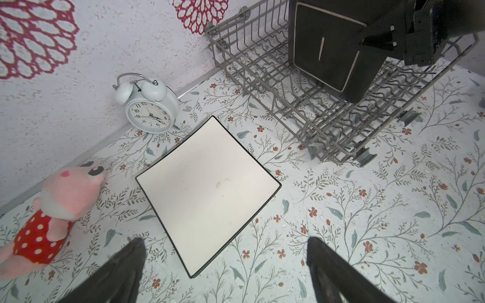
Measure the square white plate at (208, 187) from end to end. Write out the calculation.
Real span ≈ 22.1 cm
Endpoints: (163, 157), (238, 233)
Span in the image = √((238 − 163)² + (233 − 157)²) = 107 px
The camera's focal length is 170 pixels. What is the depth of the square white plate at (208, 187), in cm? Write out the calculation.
Distance from the camera = focal length × real span / span in the image = 170 × 22.1 / 107 = 35.1 cm
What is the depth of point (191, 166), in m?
0.381
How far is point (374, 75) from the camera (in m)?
0.300
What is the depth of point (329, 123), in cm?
39.8
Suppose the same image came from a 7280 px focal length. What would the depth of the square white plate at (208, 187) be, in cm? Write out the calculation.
Distance from the camera = focal length × real span / span in the image = 7280 × 22.1 / 107 = 1503.6 cm
